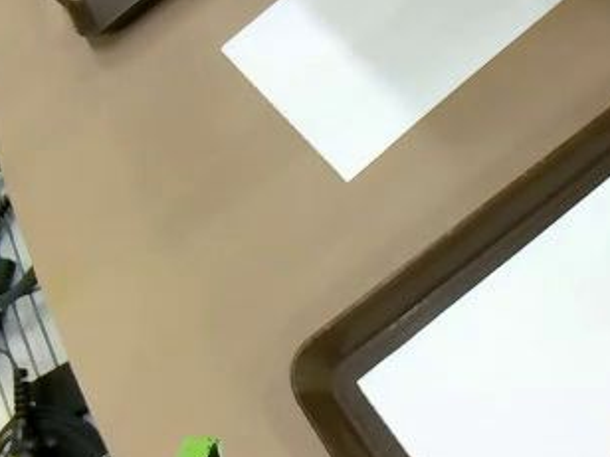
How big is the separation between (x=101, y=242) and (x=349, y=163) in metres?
0.240

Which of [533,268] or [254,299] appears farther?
[254,299]

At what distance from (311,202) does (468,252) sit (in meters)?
0.140

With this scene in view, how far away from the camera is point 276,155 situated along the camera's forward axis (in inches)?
23.49

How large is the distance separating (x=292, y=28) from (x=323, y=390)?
340mm

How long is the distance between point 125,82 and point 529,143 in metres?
0.409

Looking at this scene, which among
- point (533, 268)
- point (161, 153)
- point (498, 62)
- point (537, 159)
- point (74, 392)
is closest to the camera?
point (533, 268)

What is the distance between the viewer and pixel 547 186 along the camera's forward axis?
477 mm

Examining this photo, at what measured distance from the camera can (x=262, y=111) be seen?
62.1 cm

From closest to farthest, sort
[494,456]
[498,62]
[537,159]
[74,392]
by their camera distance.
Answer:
[494,456]
[537,159]
[498,62]
[74,392]

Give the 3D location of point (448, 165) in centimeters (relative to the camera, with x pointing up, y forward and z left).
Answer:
(4.8, 53.2, -10.8)

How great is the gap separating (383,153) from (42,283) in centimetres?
34.0

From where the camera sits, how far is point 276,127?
0.607m

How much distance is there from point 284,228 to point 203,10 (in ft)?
0.906

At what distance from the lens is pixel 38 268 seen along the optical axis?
65.5 cm

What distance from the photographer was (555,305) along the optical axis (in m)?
0.455

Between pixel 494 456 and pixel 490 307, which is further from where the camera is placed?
pixel 490 307

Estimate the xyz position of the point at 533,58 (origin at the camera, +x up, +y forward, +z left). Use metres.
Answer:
(0.138, 0.541, -0.180)

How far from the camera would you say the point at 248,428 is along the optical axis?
20.21 inches

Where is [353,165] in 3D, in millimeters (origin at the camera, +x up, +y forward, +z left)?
(50, 564, -38)

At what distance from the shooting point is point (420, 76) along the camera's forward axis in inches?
22.56

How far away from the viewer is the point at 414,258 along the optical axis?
0.480 meters

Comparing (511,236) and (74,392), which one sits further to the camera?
(74,392)
